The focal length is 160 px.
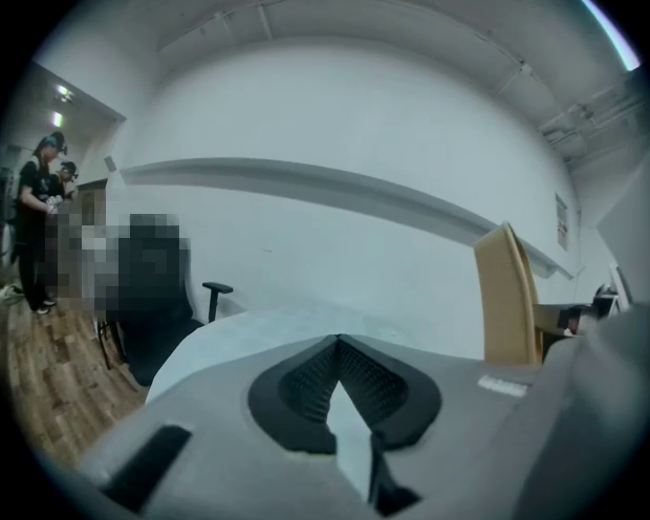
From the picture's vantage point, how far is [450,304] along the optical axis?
89.2 cm

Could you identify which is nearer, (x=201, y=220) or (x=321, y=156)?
(x=321, y=156)

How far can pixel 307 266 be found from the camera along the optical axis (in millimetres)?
936

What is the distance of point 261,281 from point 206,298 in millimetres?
470

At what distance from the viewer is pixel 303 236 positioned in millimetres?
940

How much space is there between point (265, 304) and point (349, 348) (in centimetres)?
95.9

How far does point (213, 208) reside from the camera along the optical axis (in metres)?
0.963

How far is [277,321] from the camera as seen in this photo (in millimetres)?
604

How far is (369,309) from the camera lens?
91.5cm

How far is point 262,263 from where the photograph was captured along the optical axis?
0.947 m

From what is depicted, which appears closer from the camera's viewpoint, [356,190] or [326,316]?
[326,316]

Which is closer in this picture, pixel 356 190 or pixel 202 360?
pixel 202 360

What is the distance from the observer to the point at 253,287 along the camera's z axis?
948 millimetres

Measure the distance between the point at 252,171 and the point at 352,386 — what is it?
122.5cm

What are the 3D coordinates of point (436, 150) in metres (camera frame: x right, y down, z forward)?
(0.689, -0.687, 0.740)

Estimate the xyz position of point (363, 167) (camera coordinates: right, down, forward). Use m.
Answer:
(0.204, -0.502, 0.768)

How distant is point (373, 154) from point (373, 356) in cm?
96.9

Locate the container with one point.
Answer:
[507, 298]
